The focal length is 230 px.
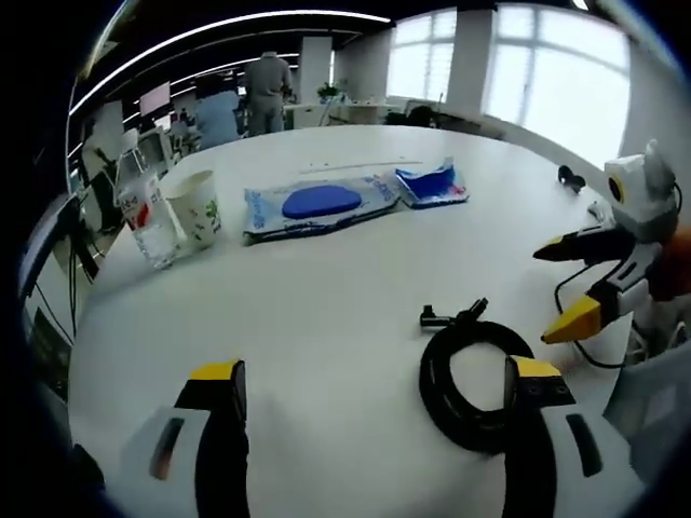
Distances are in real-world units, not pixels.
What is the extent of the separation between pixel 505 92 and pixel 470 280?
2.880 m

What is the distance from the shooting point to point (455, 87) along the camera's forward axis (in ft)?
7.249

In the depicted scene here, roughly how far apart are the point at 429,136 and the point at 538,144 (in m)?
1.828

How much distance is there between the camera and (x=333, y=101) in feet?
8.323

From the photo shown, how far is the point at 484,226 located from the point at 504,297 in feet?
0.467

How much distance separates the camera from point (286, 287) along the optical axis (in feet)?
0.667

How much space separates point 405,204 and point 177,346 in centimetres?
33.8

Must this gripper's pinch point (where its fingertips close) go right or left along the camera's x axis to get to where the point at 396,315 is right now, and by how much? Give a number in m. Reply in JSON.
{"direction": "right", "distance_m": 0.027}

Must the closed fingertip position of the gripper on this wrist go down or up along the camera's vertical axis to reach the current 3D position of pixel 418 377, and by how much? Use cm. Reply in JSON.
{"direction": "down", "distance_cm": 2.9}

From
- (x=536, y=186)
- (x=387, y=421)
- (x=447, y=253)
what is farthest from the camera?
(x=536, y=186)

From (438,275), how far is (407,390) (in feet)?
0.404

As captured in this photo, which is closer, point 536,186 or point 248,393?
point 248,393

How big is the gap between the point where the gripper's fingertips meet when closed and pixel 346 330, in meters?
0.053

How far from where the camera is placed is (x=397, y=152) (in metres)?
0.561

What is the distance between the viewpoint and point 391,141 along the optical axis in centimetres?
66.6

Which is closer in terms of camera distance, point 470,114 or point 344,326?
point 344,326

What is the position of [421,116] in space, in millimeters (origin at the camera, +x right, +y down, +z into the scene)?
(614, -1705, 2139)

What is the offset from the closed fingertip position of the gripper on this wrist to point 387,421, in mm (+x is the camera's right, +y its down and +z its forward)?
(15, 50, 0)

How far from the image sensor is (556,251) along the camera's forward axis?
0.656 ft

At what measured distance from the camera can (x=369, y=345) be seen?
16.7cm

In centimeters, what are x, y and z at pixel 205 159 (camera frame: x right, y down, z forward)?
(-54.8, -36.5, 57.1)

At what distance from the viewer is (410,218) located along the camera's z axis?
305 mm

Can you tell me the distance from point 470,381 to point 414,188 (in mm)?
280

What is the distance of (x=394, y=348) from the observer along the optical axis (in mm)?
166

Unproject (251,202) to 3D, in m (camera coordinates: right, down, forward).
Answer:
(-0.155, -0.086, 0.270)

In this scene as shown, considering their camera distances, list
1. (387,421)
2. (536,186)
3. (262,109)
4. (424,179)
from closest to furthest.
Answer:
(387,421), (424,179), (536,186), (262,109)

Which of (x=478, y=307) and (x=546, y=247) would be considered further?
(x=546, y=247)
